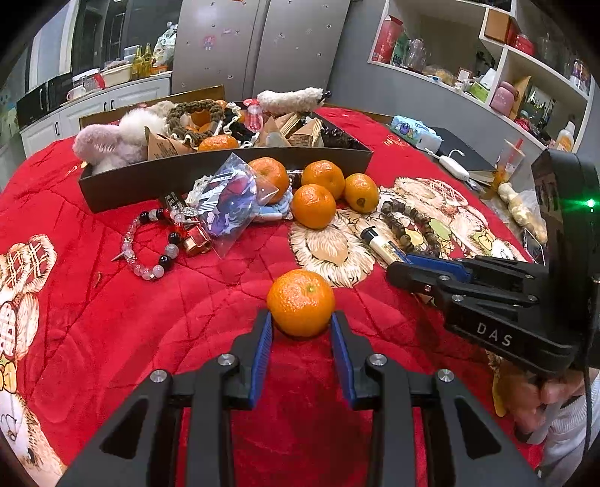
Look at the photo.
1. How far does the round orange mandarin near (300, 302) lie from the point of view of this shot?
11.4 cm
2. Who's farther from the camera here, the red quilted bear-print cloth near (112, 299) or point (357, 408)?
the red quilted bear-print cloth near (112, 299)
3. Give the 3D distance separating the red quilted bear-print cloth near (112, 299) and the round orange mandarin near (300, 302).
12.1 cm
